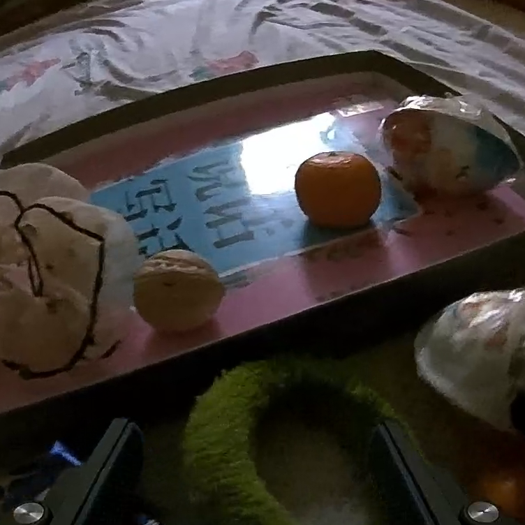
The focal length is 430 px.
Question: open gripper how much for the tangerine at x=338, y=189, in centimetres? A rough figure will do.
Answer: 4

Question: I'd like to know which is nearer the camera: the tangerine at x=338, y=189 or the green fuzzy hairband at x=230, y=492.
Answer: green fuzzy hairband

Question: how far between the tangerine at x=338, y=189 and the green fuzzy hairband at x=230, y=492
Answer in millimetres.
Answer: 133

